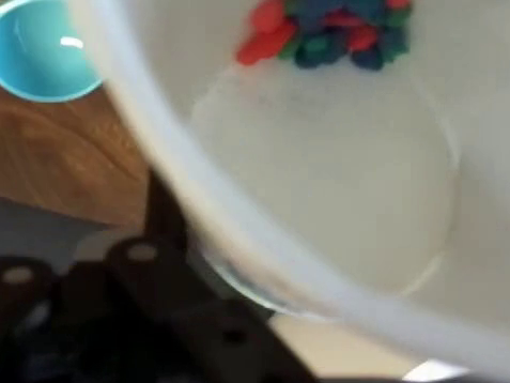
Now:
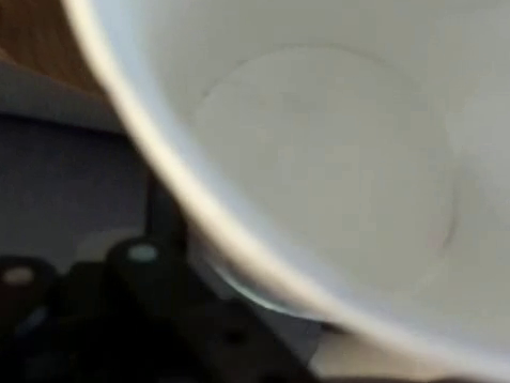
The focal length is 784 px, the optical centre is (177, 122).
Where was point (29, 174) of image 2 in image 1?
out of view
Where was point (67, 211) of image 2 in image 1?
out of view
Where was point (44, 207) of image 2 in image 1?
out of view
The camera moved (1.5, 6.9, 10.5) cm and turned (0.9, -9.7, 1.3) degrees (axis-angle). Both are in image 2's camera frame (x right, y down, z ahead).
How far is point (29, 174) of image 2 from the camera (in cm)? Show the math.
Match in image 1: out of view, so can't triangulate
Estimated depth ≈ 140.1 cm
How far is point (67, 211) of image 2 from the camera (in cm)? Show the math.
Match in image 1: out of view, so can't triangulate
Estimated depth ≈ 136.8 cm
